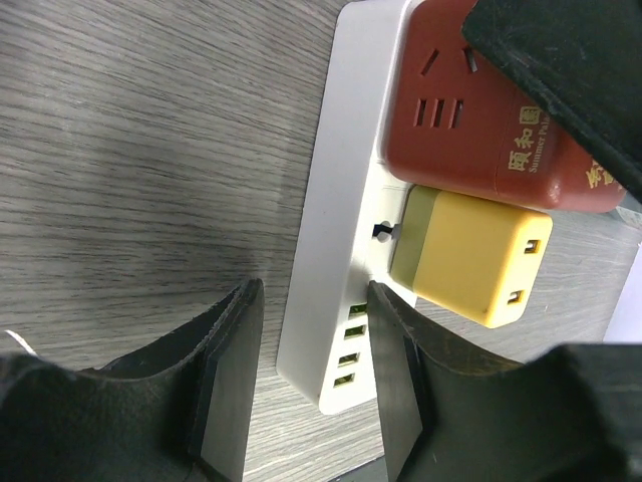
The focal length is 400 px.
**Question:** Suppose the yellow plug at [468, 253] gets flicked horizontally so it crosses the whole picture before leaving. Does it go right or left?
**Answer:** Left

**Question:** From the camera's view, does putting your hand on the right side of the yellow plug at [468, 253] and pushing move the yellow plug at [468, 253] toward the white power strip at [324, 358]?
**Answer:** Yes

